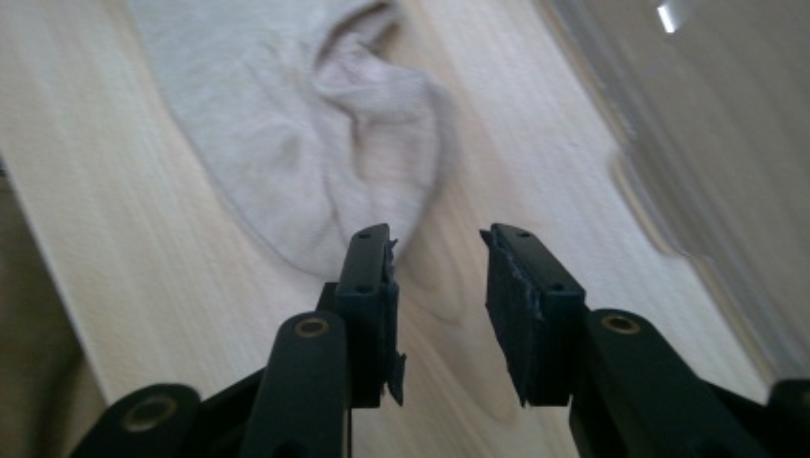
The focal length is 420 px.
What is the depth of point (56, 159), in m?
0.147
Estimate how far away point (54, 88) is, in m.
0.149
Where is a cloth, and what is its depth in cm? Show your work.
Location: (314, 123)
Edge pixels: (201, 159), (379, 59)
Size in pixels = sqrt((379 - 201)**2 + (159 - 59)**2) = 204 px
Actual size ~ 7.2 cm
Depth = focal length * actual size / size in pixels = 420 * 7.2 / 204 = 14.8 cm
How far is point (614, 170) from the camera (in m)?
0.141
